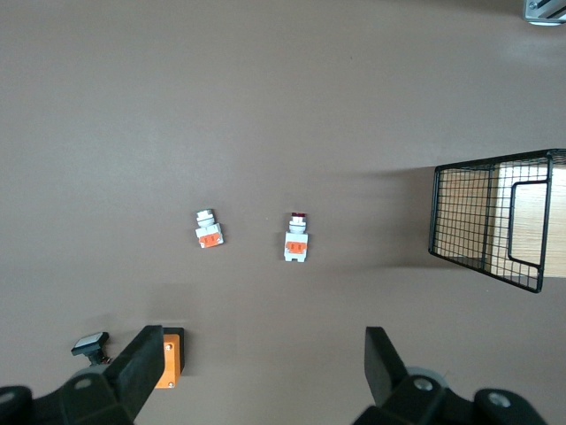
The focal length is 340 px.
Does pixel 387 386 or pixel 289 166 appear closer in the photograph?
pixel 387 386

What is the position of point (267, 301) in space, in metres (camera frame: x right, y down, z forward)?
(-0.033, 0.152, 0.613)

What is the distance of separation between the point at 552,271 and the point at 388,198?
255mm

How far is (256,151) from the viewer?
59.2cm

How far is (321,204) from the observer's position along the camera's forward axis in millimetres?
604

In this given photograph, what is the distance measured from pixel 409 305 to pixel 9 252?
27.95 inches

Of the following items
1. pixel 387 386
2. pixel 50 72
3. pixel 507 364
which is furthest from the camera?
pixel 507 364

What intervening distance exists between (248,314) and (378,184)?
326mm

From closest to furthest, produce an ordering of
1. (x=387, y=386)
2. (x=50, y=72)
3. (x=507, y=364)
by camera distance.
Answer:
1. (x=387, y=386)
2. (x=50, y=72)
3. (x=507, y=364)

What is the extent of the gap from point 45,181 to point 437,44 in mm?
715

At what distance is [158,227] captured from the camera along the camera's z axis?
59.5 centimetres

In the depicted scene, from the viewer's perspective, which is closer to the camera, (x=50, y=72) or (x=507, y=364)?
(x=50, y=72)

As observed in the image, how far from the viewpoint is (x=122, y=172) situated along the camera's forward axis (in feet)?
1.918

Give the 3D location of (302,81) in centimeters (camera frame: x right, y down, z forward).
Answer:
(2.8, -23.0, 58.6)

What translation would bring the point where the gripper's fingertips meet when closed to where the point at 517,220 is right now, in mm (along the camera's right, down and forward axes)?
(297, -58, 256)

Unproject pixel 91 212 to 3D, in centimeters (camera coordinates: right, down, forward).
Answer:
(-33.5, -0.7, 58.7)

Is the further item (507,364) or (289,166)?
(507,364)

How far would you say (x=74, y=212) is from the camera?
0.586 meters

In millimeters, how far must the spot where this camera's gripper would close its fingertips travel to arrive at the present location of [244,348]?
490

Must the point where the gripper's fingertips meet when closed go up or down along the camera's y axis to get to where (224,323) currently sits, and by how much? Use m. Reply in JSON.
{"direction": "down", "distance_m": 0.130}

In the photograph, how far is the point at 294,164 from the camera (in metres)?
0.596

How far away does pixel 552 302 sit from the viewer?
63.4 cm

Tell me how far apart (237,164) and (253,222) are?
105 mm

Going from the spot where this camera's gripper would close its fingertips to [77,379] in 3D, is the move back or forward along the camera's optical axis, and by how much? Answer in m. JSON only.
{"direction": "back", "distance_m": 0.059}

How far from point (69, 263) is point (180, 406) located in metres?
0.325

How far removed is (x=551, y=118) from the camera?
608 millimetres

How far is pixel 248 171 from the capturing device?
1.949 ft
